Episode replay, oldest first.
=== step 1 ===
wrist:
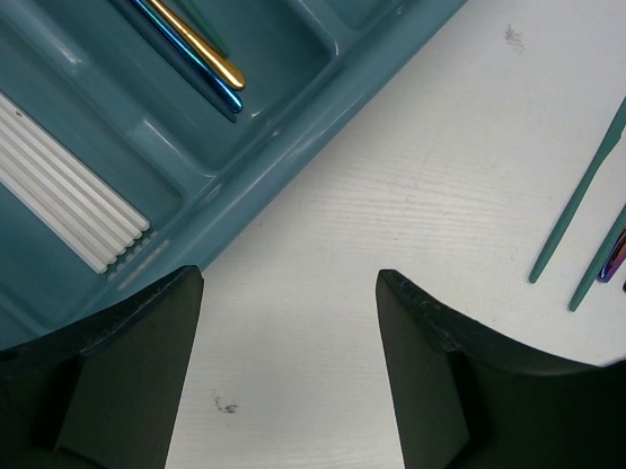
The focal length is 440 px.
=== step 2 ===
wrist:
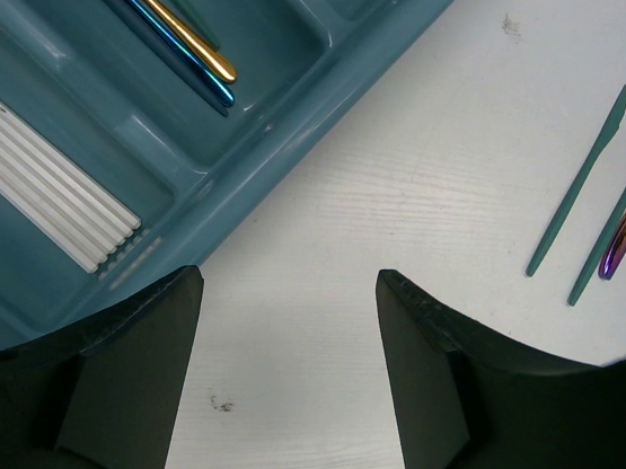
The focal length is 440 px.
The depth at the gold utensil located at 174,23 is 26.2 centimeters.
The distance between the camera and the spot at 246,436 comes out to 30.8 centimeters.
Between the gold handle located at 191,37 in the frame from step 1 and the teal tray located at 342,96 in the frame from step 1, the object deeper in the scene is the gold handle.
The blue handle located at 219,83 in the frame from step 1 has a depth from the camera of 27.8 centimeters.
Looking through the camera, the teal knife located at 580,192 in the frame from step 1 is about 37.2 centimeters away.
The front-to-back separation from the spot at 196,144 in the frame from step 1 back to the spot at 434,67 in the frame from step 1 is 5.4 centimeters.
